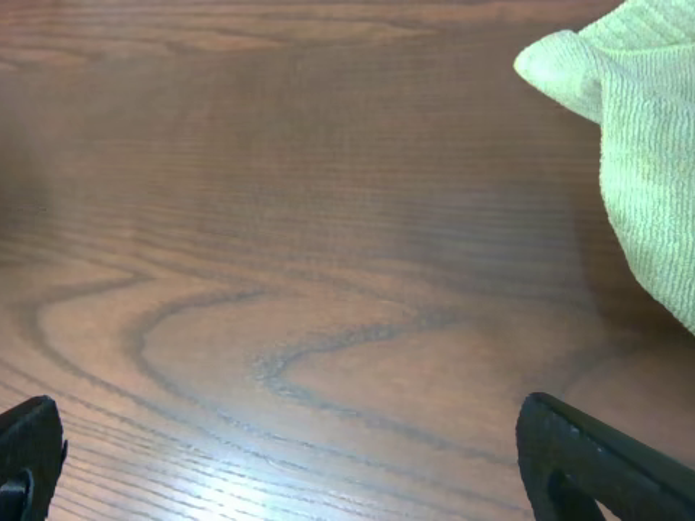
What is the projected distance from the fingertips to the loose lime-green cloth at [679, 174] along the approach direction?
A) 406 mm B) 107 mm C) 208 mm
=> B
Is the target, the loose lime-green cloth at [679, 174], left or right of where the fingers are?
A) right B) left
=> A
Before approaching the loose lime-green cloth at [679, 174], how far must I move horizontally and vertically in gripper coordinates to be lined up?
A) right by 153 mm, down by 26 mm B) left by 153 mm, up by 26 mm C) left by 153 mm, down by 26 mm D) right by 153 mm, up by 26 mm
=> D
